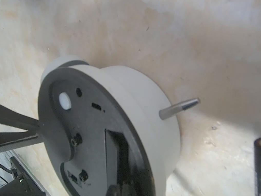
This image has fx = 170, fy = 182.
From the camera's viewpoint, the closer of the spot at pixel (82, 49) and the spot at pixel (198, 146) is the spot at pixel (198, 146).
The range from the camera to the spot at pixel (77, 152) is 5.1 inches.
The distance between the camera and the spot at pixel (200, 171) comes out to 5.2 inches.
The vector from the spot at pixel (233, 148) to the spot at pixel (200, 171) has a length of 1.2 inches.
Seen from the camera, the spot at pixel (162, 40) lies at a depth of 4.7 inches.
